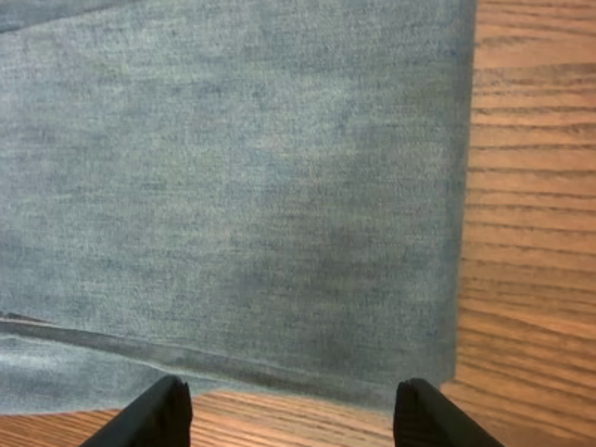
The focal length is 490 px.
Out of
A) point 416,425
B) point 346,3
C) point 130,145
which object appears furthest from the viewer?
point 130,145

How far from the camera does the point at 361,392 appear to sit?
0.237 meters

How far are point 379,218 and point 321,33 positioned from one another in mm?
90

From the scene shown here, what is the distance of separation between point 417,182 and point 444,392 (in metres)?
0.101

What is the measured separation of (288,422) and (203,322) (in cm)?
6.7

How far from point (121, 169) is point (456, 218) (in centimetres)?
16.7

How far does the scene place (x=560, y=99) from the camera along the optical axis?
0.685 feet

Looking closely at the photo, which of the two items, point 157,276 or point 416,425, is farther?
point 157,276

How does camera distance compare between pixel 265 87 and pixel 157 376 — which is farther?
pixel 157 376

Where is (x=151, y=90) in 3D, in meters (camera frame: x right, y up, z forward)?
(-0.073, 0.067, 0.241)

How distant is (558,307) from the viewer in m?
0.217

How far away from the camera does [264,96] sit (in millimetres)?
231

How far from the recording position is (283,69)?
0.750 ft

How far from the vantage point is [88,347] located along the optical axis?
0.261 metres

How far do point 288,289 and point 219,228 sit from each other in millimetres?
46

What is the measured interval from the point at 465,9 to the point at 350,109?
0.065 metres

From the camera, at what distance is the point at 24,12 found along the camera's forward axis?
9.81 inches

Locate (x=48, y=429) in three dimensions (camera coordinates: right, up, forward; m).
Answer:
(-0.143, -0.118, 0.271)

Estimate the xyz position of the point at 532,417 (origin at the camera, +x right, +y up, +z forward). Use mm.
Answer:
(109, -90, 224)

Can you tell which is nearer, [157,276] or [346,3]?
[346,3]

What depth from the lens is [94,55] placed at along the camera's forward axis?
0.245 m

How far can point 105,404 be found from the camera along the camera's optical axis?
26.3 centimetres

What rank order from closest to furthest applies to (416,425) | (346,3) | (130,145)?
(416,425), (346,3), (130,145)
